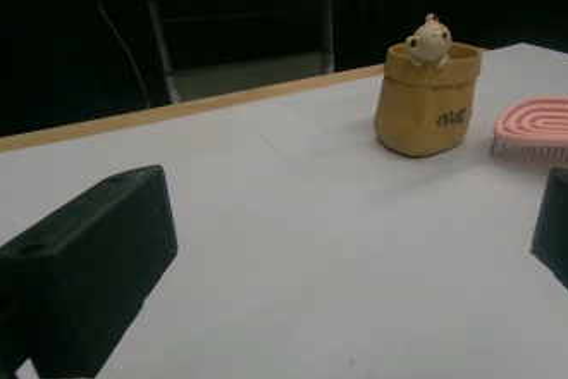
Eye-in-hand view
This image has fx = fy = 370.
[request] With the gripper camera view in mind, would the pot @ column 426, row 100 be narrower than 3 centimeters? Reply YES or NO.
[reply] NO
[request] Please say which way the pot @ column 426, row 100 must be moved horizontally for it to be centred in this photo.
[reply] left
